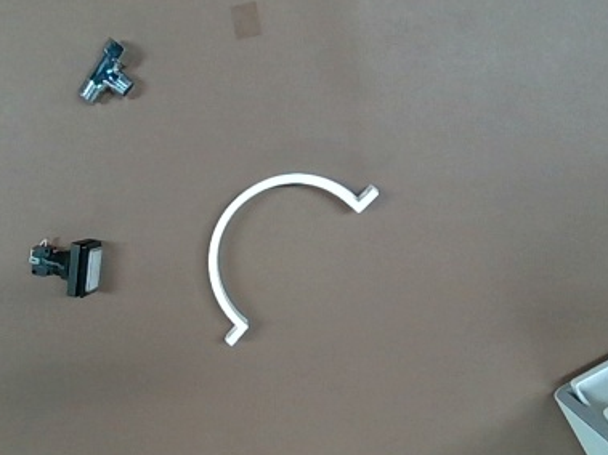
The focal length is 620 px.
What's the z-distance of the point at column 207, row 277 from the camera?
Around 58.7 cm.
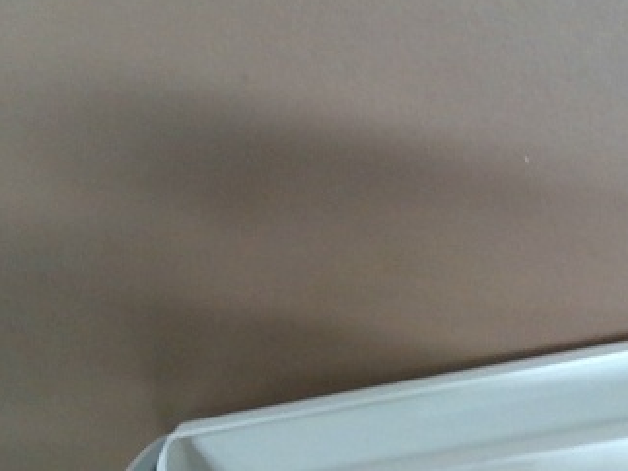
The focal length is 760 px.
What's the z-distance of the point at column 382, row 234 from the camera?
Around 31.1 cm.
